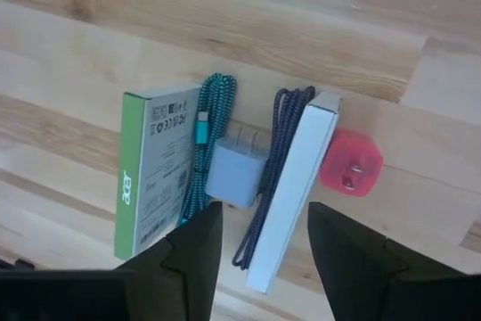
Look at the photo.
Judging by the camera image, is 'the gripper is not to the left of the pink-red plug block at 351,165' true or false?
False.
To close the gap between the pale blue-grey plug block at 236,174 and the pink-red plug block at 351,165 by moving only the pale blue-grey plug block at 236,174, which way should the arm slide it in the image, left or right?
Right.
